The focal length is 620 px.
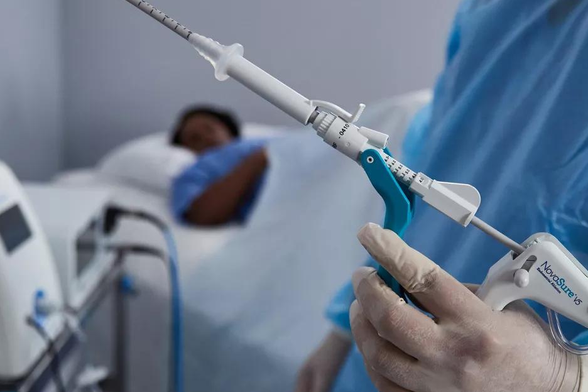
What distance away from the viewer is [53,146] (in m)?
1.63

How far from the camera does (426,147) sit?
0.81m

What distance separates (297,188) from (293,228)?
0.14 meters

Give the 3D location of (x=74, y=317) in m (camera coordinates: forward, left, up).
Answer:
(0.97, 0.33, -0.18)

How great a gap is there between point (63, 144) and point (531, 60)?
4.42 ft

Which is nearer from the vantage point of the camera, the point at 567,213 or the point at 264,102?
the point at 567,213

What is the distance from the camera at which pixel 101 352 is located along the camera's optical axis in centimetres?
171

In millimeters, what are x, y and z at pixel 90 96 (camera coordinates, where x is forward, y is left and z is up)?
(1449, 458, 226)

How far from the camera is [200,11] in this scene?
125 cm

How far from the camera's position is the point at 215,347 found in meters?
1.54

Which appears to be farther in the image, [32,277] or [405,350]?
[32,277]

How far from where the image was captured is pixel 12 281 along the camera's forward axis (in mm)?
802

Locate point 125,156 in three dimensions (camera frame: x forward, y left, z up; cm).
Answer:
(200, 52, 13)

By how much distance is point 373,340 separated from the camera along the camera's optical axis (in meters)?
0.47

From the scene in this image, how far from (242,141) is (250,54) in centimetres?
69

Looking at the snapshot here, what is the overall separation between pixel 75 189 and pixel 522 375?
1025mm

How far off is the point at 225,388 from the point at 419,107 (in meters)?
0.85

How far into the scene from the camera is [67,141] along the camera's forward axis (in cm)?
170

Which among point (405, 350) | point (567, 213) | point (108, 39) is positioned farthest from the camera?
point (108, 39)

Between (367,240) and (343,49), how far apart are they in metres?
1.39

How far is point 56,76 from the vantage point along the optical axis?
4.49ft

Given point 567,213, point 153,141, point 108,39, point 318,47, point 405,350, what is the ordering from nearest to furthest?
point 405,350 → point 567,213 → point 108,39 → point 318,47 → point 153,141

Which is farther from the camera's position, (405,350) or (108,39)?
(108,39)
